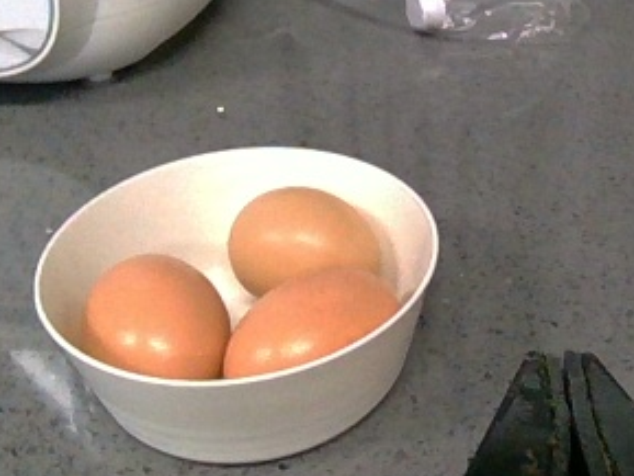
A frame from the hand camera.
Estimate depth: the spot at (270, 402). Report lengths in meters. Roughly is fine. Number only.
0.23
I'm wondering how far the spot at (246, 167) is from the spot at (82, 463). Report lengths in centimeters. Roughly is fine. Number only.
11
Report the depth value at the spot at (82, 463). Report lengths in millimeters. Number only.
273
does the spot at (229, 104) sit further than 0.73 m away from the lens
no
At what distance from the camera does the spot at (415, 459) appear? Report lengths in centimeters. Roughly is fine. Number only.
26
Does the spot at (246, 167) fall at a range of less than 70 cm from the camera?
yes
